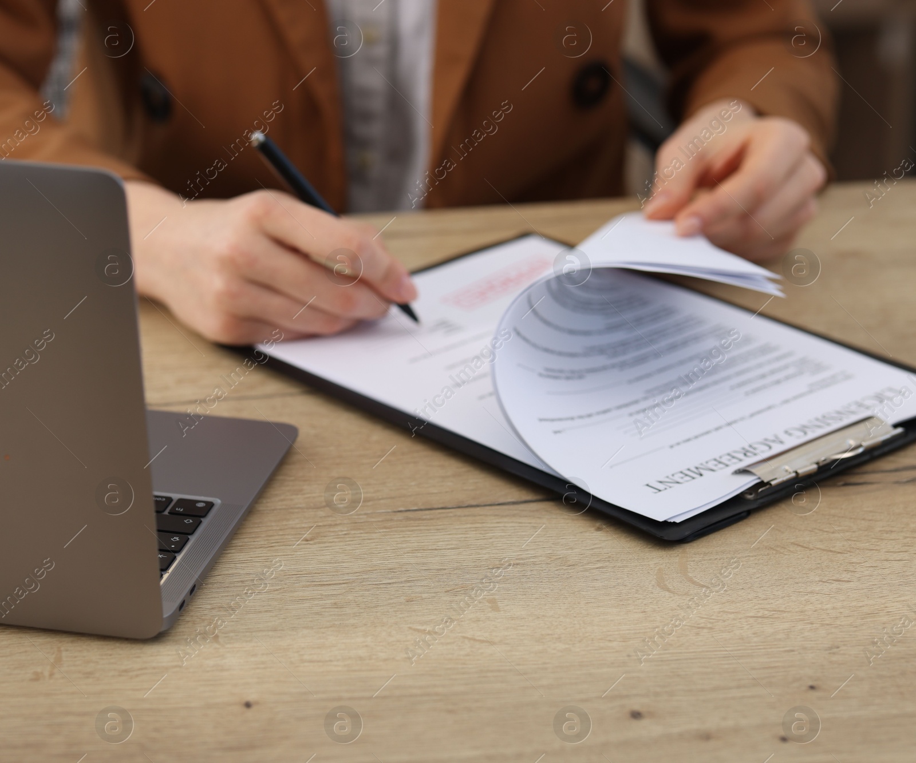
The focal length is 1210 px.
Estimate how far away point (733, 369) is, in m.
0.742
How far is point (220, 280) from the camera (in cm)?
77.5
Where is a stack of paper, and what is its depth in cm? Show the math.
Position in the image: (671, 254)
Edges: (589, 236), (780, 276)
Apparent size = √((780 - 589)² + (276 - 236)²) = 195 px
Physical size ≈ 12.0 cm
Depth = focal length × physical size / apparent size = 1210 × 12.0 / 195 = 74.5 cm
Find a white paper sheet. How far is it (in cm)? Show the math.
Position in the image: (438, 346)
Edges: (347, 387), (564, 247)
Apparent size = √((564 - 347)² + (387 - 247)²) = 258 px
Physical size ≈ 16.6 cm
Depth = focal length × physical size / apparent size = 1210 × 16.6 / 258 = 77.9 cm
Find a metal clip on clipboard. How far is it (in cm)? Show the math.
Position in the image: (820, 453)
Edges: (745, 491), (900, 427)
Apparent size = √((900 - 745)² + (491 - 427)²) = 168 px
Physical size ≈ 9.2 cm
Depth = focal length × physical size / apparent size = 1210 × 9.2 / 168 = 66.3 cm
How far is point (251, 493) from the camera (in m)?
0.647
